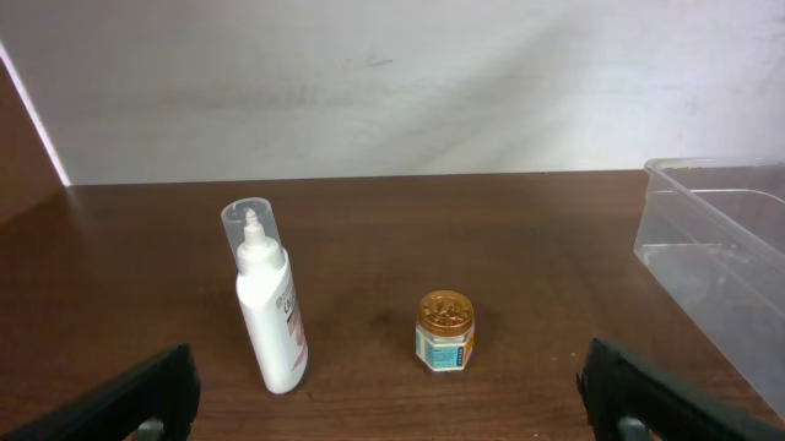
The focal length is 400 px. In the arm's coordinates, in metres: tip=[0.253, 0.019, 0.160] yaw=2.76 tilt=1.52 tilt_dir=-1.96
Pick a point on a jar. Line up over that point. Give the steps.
Jar: at (445, 317)
Spot straight below the gripper: below the picture
Offset right in the picture: about 0.034 m
Offset up in the picture: about 0.147 m
Picture right, in the arm's axes = (cos(yaw), sin(yaw)) = (cos(2.76), sin(2.76)) = (-0.928, 0.372)
Picture up, in the arm's axes = (-sin(yaw), cos(yaw)) = (-0.372, -0.928)
Move = offset right * picture right + offset up * picture up = 0.034 * (-0.928, 0.372) + 0.147 * (-0.372, -0.928) = (-0.086, -0.124) m
Goal = tip + move = (0.253, 0.019) + (-0.086, -0.124) = (0.167, -0.105) m
Length of the move = sqrt((-0.086)^2 + (-0.124)^2) = 0.151 m
Lined up to begin with (within 0.02 m)? 0.151 >= 0.02, so no
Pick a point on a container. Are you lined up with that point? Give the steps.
Container: at (709, 243)
Spot straight below the gripper: below the picture
Offset right in the picture: about 0.244 m
Offset up in the picture: about 0.194 m
Picture right, in the arm's axes = (cos(yaw), sin(yaw)) = (cos(2.76), sin(2.76)) = (-0.928, 0.372)
Picture up, in the arm's axes = (-sin(yaw), cos(yaw)) = (-0.372, -0.928)
Move = offset right * picture right + offset up * picture up = 0.244 * (-0.928, 0.372) + 0.194 * (-0.372, -0.928) = (-0.299, -0.089) m
Goal = tip + move = (0.253, 0.019) + (-0.299, -0.089) = (-0.046, -0.070) m
Length of the move = sqrt((-0.299)^2 + (-0.089)^2) = 0.312 m
Lined up (within 0.02 m)? 0.312 >= 0.02, so no
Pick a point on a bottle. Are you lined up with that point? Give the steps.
Bottle: at (265, 287)
Spot straight below the gripper: below the picture
Offset right in the picture: about -0.079 m
Offset up in the picture: about 0.124 m
Picture right, in the arm's axes = (cos(yaw), sin(yaw)) = (cos(2.76), sin(2.76)) = (-0.928, 0.372)
Picture up, in the arm's axes = (-sin(yaw), cos(yaw)) = (-0.372, -0.928)
Move = offset right * picture right + offset up * picture up = -0.079 * (-0.928, 0.372) + 0.124 * (-0.372, -0.928) = (0.027, -0.144) m
Goal = tip + move = (0.253, 0.019) + (0.027, -0.144) = (0.280, -0.125) m
Length of the move = sqrt(0.027^2 + (-0.144)^2) = 0.147 m
Lined up (within 0.02 m)? 0.147 >= 0.02, so no
